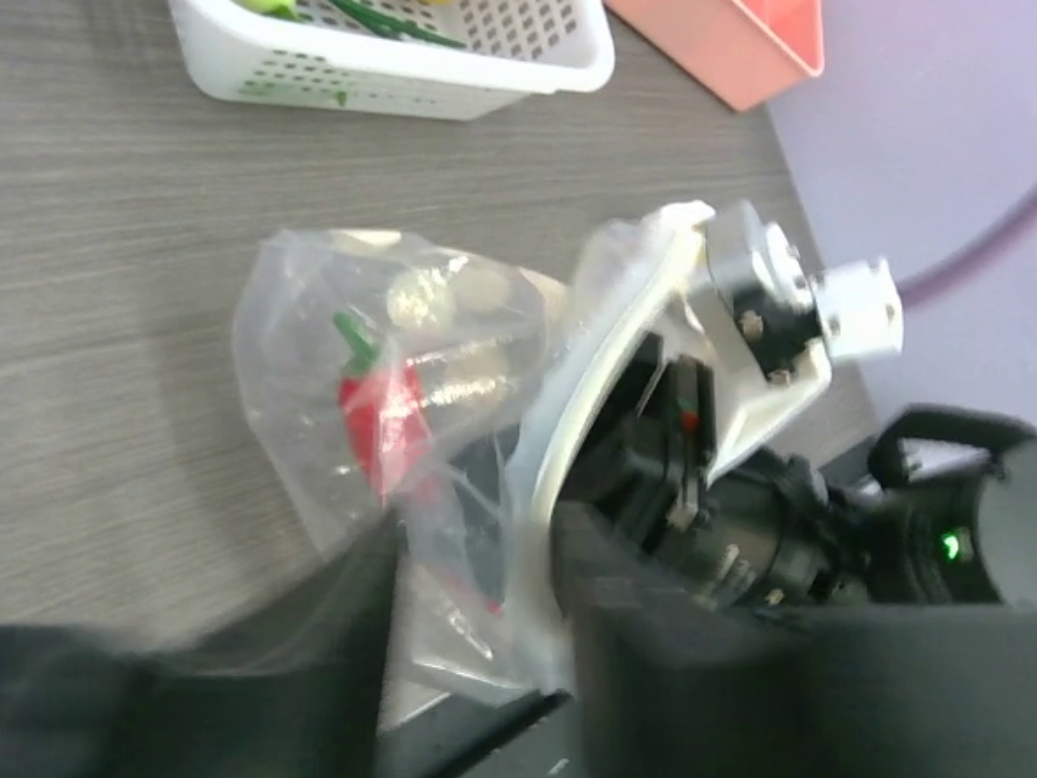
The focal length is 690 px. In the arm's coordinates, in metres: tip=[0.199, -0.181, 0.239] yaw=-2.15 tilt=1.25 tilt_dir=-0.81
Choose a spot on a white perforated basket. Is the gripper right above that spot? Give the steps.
White perforated basket: at (527, 44)
Where the gripper would land: (219, 580)
Gap right in the picture: about 0.136 m
Gap up in the picture: about 0.344 m
Picture right, in the arm's axes = (cos(yaw), sin(yaw)) = (cos(-2.15), sin(-2.15)) = (-0.547, -0.837)
Picture up, in the arm's axes = (-sin(yaw), cos(yaw)) = (0.837, -0.547)
Move = gap right * picture right + gap up * picture up = 0.136 * (-0.547, -0.837) + 0.344 * (0.837, -0.547) = (0.214, -0.302) m
New position = tip + move = (0.199, -0.181) + (0.214, -0.302) = (0.413, -0.483) m
Distance to move = sqrt(0.214^2 + (-0.302)^2) = 0.370 m
Lined up (within 0.02 m)? 0.370 >= 0.02, so no
